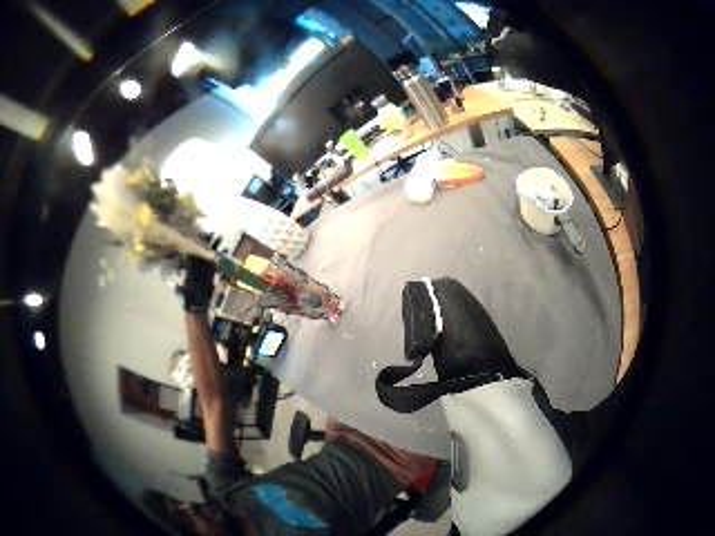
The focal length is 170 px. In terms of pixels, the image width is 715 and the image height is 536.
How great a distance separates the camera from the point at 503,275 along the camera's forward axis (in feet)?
0.786
